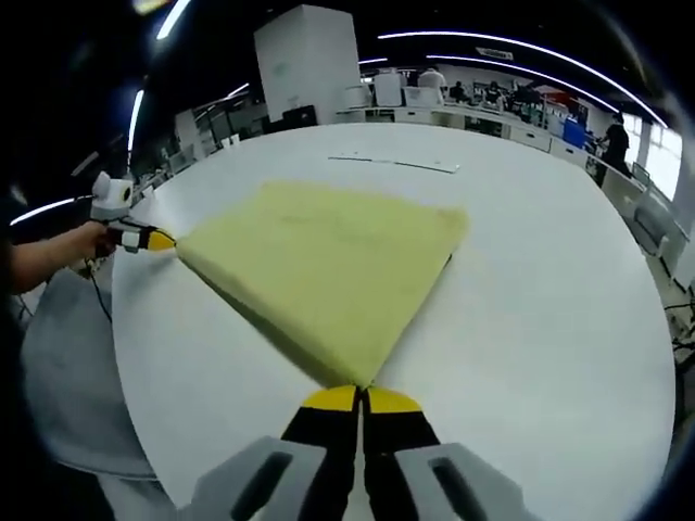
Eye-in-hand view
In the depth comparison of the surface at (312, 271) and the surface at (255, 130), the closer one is the surface at (312, 271).
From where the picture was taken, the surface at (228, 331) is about 6.8 inches away.
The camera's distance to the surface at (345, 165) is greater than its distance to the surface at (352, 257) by 9.1 inches.
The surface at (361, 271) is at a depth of 7.3 inches.
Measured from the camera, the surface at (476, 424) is 4.0 inches away.
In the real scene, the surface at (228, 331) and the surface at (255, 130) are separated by 240.4 inches, point to point.
